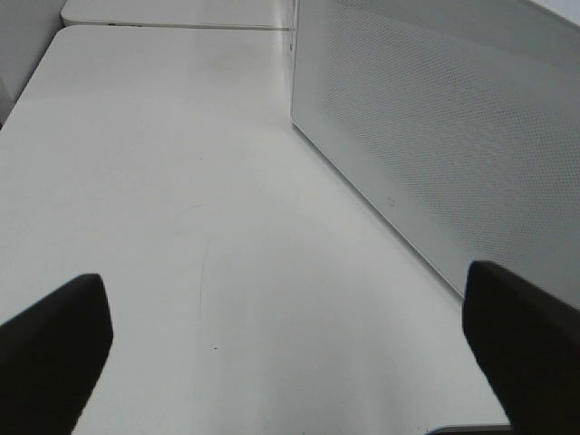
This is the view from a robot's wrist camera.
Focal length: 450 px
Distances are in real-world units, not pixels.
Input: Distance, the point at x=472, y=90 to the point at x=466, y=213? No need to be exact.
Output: 0.10 metres
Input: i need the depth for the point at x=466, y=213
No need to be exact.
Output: 0.35 metres
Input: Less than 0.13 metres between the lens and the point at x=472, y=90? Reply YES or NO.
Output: NO
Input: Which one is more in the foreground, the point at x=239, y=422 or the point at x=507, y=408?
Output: The point at x=507, y=408
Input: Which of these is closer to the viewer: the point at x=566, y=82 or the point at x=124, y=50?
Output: The point at x=566, y=82
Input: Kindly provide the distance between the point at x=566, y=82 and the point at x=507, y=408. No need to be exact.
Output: 0.21 metres
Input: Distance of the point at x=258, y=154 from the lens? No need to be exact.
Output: 0.52 metres
